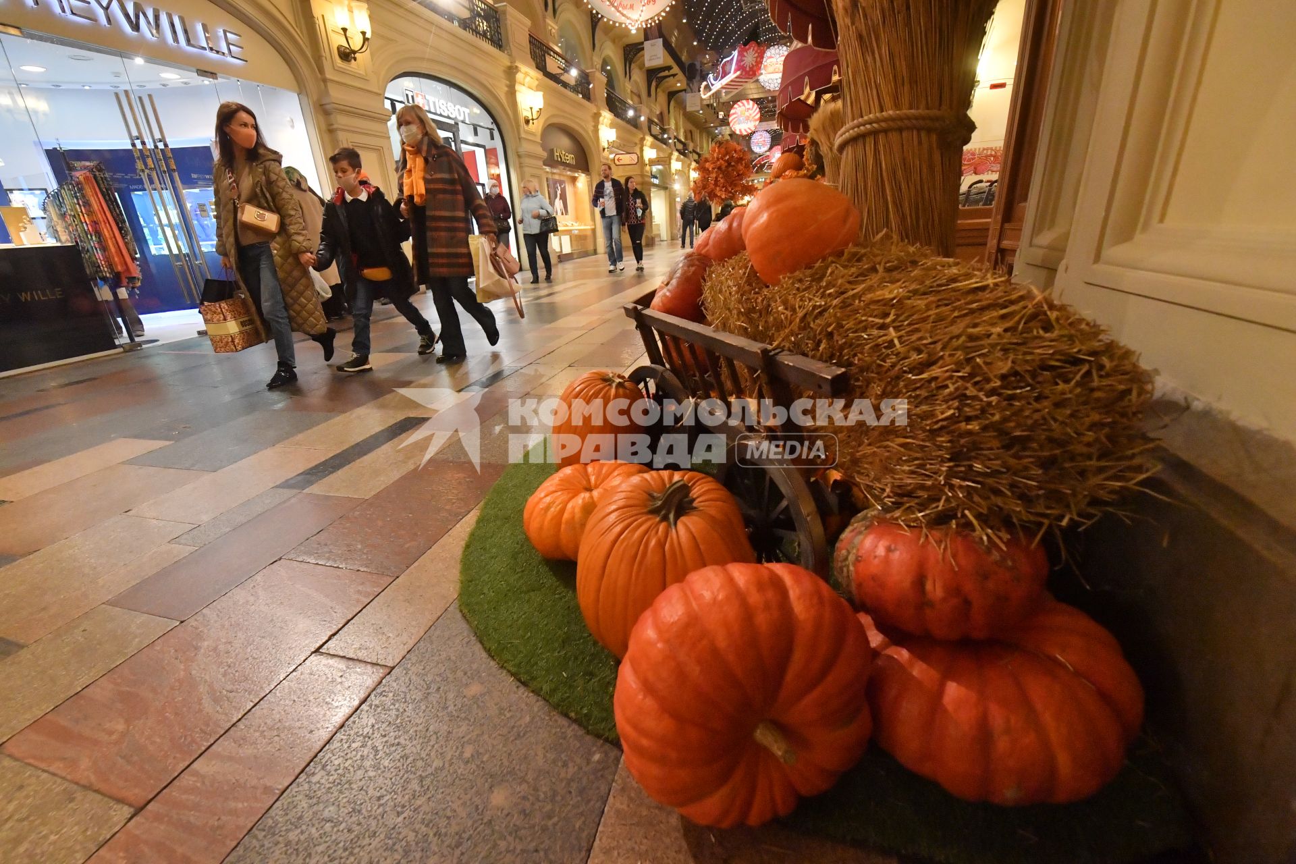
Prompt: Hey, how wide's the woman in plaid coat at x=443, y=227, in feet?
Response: 1.5 feet

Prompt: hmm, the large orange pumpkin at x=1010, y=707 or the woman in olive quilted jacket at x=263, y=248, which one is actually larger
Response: the woman in olive quilted jacket

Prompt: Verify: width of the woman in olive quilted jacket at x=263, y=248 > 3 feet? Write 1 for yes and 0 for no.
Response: 0

